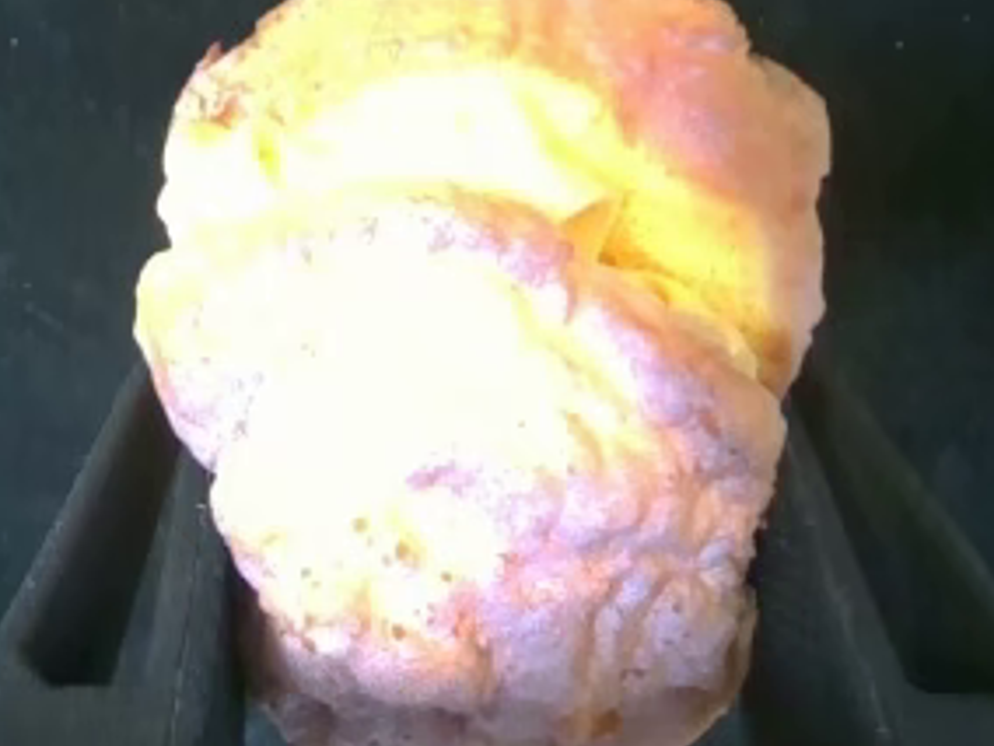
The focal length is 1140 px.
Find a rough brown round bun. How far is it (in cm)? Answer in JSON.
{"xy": [481, 288], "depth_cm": 7.8}
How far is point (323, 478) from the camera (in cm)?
8.0
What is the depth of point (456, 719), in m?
0.086
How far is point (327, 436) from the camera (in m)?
0.080
